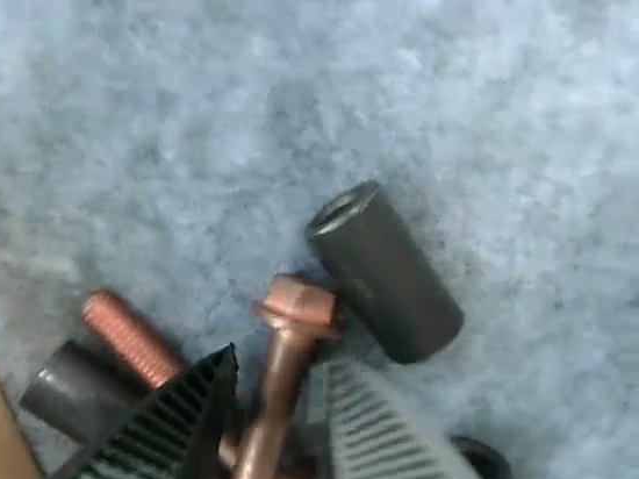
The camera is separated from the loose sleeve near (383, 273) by 9.8 cm.
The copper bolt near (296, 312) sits 10.3 cm from the camera.
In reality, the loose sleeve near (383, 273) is 1.7 cm wide.
